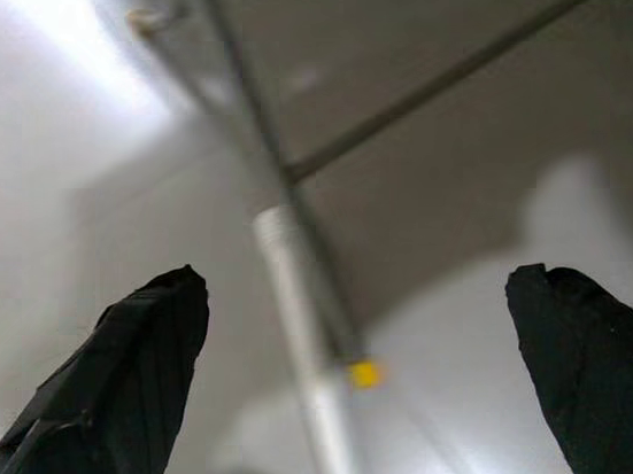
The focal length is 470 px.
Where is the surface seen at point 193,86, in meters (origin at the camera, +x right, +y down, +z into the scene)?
(-0.179, -0.219, 0.689)

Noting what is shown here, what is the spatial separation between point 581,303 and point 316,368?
17.05 inches

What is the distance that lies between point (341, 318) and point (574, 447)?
410 mm

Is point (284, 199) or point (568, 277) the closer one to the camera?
point (568, 277)

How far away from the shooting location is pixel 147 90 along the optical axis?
687mm

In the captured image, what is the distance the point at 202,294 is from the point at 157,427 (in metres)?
0.031

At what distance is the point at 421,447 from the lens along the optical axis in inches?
18.56

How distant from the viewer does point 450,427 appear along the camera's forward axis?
1.575 feet

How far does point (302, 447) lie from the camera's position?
0.470 meters

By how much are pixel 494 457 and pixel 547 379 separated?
447mm

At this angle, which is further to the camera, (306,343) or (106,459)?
(306,343)

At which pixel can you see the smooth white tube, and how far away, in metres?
(299,347), 0.501 metres

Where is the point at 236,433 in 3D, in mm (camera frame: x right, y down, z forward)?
(-81, 199, 475)

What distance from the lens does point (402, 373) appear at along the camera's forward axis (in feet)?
1.650

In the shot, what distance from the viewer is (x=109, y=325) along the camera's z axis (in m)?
0.075

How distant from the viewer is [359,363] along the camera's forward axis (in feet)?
1.646

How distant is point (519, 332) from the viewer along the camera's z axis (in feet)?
0.325

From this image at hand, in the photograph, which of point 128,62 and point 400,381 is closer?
point 400,381
